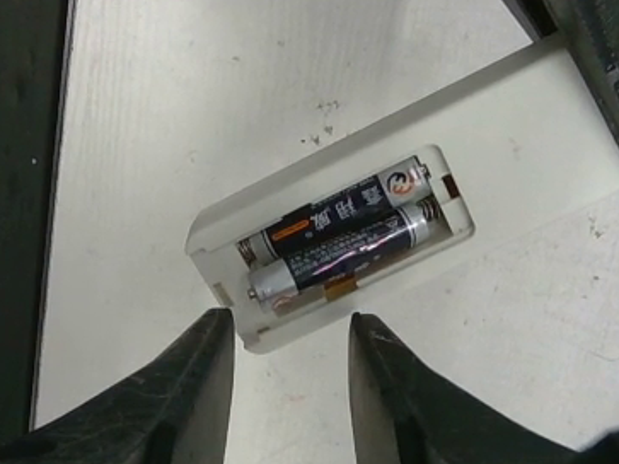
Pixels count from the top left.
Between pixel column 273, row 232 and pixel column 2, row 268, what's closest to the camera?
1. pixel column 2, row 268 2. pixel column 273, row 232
2
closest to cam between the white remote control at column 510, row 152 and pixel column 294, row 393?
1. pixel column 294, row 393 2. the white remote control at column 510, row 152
2
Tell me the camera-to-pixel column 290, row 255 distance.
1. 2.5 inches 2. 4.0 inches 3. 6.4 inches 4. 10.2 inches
3
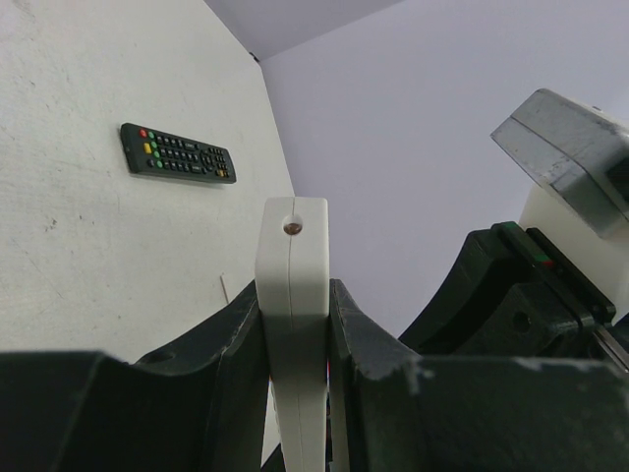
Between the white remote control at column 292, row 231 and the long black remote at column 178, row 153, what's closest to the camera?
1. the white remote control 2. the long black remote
1
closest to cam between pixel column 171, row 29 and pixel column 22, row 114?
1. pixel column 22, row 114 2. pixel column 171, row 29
1
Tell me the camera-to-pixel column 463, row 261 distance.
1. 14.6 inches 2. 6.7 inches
2
